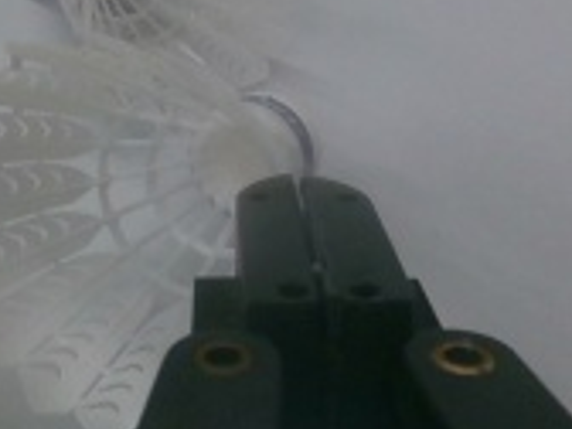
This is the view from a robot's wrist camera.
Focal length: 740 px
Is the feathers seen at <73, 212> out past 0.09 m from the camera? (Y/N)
Y.
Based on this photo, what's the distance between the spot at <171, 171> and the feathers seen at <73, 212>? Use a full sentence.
A straight line from the spot at <171, 171> to the feathers seen at <73, 212> would be 0.025 m long.
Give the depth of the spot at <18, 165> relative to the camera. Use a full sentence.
The distance between the camera and the spot at <18, 165> comes out to 0.172 m.
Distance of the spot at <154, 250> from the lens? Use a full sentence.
The distance between the camera and the spot at <154, 250> comes out to 0.164 m.
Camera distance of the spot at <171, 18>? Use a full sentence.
The spot at <171, 18> has a depth from the camera of 0.219 m.
